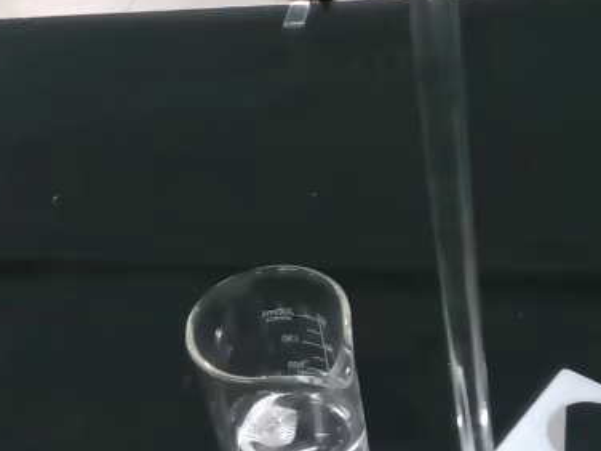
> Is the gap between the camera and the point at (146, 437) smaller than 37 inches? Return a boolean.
True
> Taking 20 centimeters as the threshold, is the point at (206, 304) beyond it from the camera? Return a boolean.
True
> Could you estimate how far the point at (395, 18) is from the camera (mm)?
784 millimeters
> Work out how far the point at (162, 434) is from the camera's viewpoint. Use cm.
48.2 centimeters
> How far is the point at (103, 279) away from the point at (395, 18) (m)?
0.345 meters
